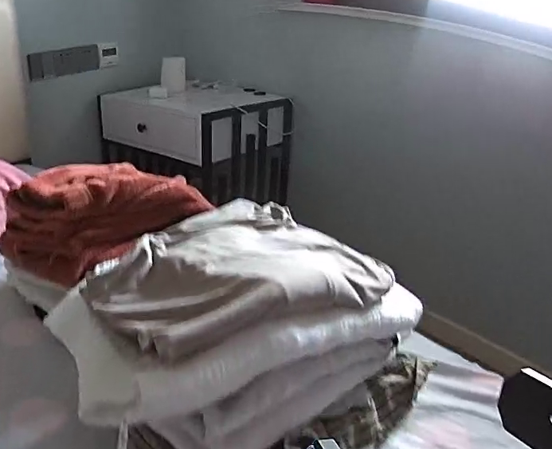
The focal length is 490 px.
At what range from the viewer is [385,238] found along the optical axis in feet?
4.88

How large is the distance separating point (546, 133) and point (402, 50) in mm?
431

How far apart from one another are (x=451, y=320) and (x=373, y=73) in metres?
0.75

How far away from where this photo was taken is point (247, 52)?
153.4 cm

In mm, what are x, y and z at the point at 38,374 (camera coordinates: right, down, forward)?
(-314, 198, 576)

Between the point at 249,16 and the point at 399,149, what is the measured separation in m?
0.62

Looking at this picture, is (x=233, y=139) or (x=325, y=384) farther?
(x=233, y=139)

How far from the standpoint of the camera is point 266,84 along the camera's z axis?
60.65 inches

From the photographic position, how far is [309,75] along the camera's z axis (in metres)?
1.45

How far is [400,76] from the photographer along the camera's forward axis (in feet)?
4.23

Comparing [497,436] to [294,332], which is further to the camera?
[497,436]

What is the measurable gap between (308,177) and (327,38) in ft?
1.47

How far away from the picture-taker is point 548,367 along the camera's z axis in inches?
49.28

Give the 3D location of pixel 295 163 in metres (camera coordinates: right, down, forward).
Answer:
(0.066, -0.196, 1.590)

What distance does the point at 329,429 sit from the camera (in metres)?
0.44

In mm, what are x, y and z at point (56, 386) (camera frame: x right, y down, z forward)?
(-282, 209, 565)

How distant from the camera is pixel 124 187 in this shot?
612 millimetres

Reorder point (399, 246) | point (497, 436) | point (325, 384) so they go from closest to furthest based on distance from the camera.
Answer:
point (325, 384) < point (497, 436) < point (399, 246)

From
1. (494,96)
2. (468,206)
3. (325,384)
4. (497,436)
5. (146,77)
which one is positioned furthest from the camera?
(146,77)

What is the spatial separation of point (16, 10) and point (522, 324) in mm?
1694

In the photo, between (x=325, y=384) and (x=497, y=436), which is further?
(x=497, y=436)

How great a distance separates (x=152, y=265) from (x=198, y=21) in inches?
53.87

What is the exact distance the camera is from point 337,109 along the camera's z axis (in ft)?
4.72
